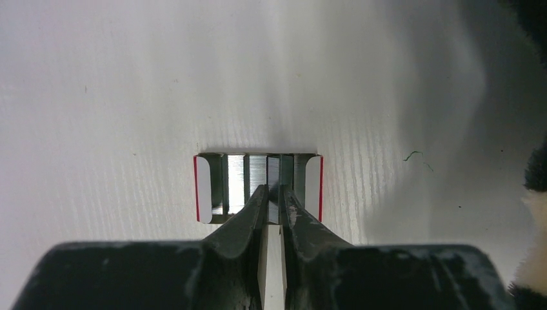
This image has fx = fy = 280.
**What depth does the camera see point x=93, y=87 at?
A: 10.7 inches
B: 18.1 inches
C: 6.3 inches**
C: 6.3 inches

**what is distance of point x=433, y=24 to the camera
A: 2.9 inches
B: 5.7 inches**
B: 5.7 inches

**If I'm looking through this camera, how far away is point x=465, y=195?
A: 10.3 inches
B: 3.8 inches
C: 6.2 inches
D: 2.3 inches**
C: 6.2 inches

